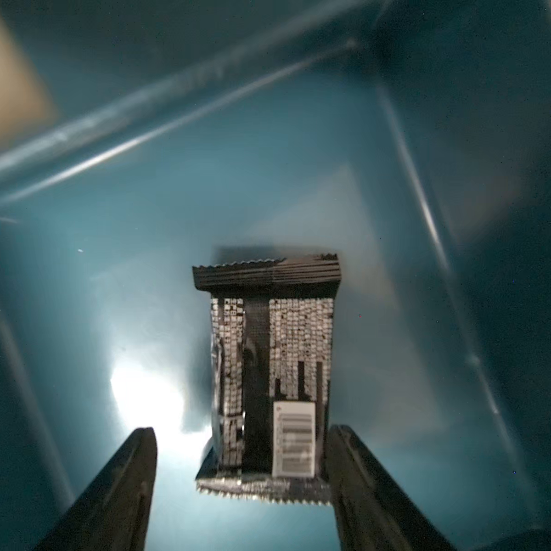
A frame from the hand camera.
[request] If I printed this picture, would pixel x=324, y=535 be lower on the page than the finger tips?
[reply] Yes
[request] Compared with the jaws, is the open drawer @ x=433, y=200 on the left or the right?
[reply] Right
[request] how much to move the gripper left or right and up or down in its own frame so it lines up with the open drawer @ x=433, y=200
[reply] Right 2.7 in, up 2.3 in
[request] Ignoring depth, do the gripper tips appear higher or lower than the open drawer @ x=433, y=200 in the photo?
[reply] Lower
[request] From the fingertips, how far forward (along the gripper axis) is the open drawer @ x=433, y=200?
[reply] Roughly 2.1 in
